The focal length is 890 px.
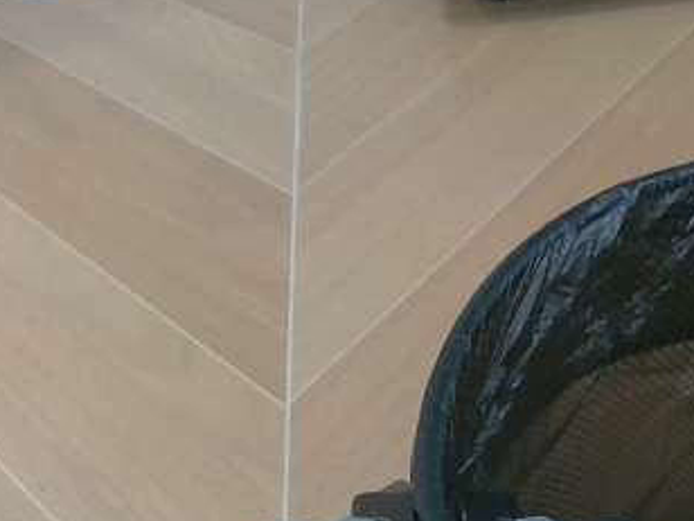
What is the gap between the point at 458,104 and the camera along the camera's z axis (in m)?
0.744

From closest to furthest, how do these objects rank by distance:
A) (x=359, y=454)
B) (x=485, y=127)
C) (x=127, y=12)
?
1. (x=359, y=454)
2. (x=485, y=127)
3. (x=127, y=12)

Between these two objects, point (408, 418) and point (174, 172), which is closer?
point (408, 418)

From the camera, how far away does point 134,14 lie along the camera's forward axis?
0.939 metres

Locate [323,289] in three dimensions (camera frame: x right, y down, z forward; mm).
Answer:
(-16, 21, 621)

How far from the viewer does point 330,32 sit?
33.67 inches

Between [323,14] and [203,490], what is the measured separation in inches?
20.55

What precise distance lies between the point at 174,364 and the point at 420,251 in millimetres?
187

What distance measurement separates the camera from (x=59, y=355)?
618 mm

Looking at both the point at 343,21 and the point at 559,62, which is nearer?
the point at 559,62

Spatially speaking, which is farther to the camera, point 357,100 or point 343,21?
point 343,21

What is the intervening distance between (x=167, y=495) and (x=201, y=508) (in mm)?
24

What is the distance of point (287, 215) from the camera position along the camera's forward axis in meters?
0.681

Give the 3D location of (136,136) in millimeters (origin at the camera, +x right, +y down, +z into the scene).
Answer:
(-181, -106, 786)

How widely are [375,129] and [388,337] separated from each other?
222 millimetres

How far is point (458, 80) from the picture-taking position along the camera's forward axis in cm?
76.8

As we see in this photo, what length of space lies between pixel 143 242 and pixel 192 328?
0.346 feet

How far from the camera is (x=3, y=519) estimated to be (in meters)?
0.531

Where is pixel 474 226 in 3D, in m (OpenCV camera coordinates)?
(0.092, -0.024, 0.640)

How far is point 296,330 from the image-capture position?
59.9 cm

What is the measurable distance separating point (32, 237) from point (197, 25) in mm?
303

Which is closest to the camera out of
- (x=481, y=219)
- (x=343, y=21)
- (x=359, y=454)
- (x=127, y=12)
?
(x=359, y=454)

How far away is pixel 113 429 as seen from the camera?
0.564 m
